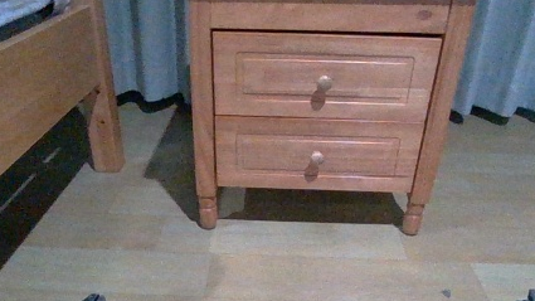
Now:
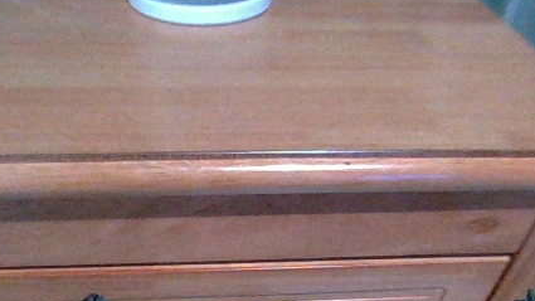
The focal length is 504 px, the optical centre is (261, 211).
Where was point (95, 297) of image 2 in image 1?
on the gripper
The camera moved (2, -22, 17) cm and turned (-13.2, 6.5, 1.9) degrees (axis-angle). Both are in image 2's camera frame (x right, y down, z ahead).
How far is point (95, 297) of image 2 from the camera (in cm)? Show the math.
Same point in image 1: it moves with the camera, so can't triangulate
Depth ≈ 9.8 cm
